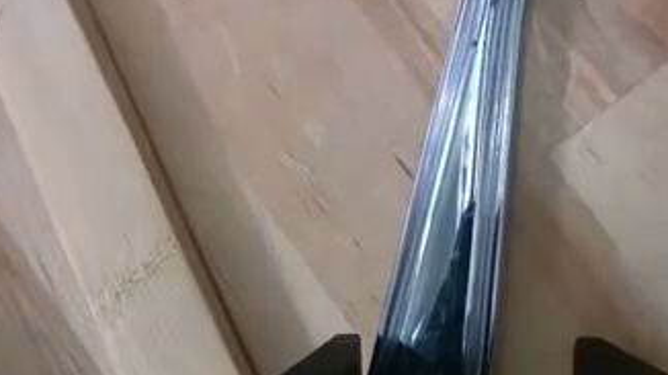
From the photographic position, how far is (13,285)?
3.92 inches

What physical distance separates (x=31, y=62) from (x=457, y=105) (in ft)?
0.20

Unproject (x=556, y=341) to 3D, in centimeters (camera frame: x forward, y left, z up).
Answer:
(8.0, -2.8, -1.9)

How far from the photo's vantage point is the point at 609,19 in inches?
3.22

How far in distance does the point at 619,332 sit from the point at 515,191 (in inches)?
0.88

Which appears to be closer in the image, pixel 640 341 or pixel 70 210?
pixel 640 341

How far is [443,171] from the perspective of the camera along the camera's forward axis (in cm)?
8.6

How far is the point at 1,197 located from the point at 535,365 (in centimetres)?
7.9

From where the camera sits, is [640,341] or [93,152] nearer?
[640,341]

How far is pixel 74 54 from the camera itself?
100 mm

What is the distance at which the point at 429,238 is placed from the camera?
8.6 centimetres

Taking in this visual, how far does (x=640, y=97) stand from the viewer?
0.08 m

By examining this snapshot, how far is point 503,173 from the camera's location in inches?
3.31

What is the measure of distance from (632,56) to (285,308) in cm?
5.5

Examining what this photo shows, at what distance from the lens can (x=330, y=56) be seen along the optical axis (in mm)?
92

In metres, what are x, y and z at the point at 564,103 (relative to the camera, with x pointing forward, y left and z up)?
(0.083, -0.029, 0.011)
